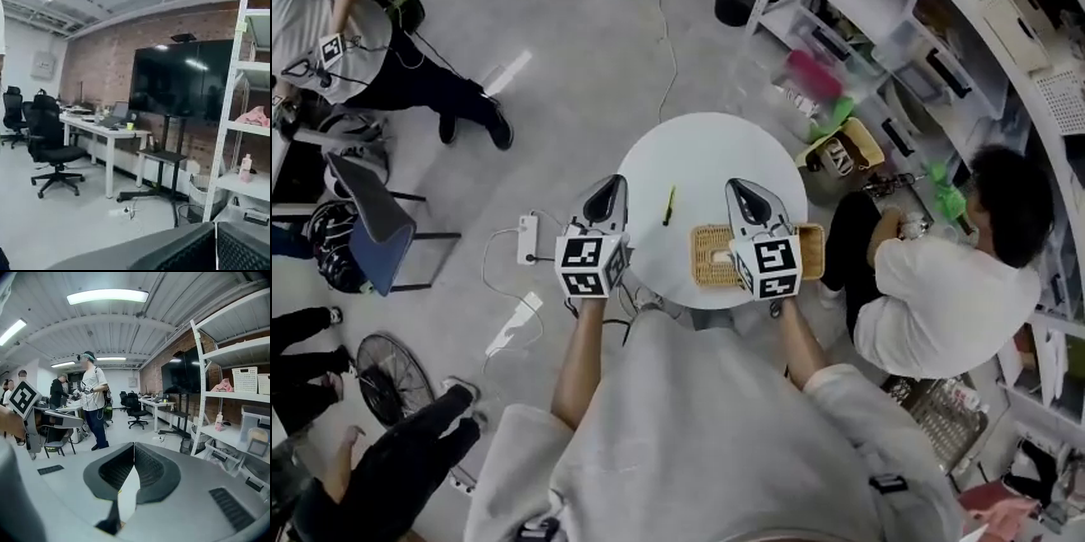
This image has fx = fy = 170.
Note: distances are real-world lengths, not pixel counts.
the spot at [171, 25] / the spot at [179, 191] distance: 230 centimeters
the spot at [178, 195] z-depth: 198 centimeters
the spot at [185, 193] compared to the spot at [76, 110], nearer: the spot at [185, 193]
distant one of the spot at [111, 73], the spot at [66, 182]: the spot at [111, 73]
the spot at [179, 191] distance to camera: 209 centimeters
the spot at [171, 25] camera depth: 219 centimeters
